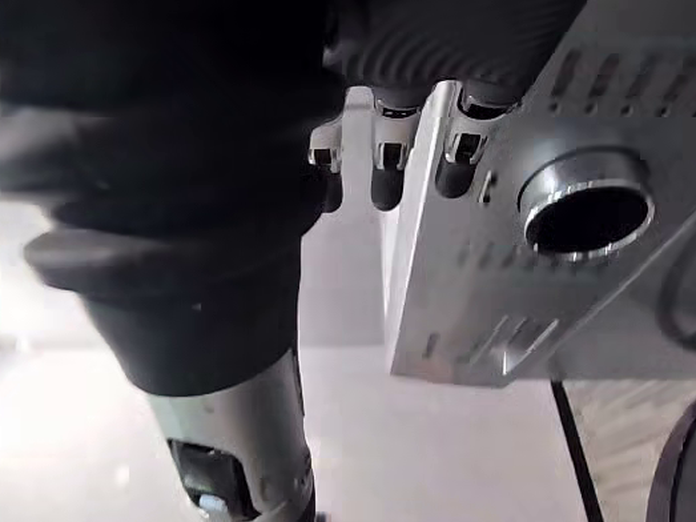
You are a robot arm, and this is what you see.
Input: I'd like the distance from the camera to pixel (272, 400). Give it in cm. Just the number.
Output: 6.5
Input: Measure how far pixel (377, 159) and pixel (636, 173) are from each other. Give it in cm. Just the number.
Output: 12.0
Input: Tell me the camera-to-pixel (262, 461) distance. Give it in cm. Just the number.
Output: 6.5
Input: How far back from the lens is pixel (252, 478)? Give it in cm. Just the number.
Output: 6.6
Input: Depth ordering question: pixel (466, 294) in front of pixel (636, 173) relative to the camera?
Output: no
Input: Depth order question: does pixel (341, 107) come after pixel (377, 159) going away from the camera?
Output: no
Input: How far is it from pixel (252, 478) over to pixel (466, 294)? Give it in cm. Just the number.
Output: 21.3
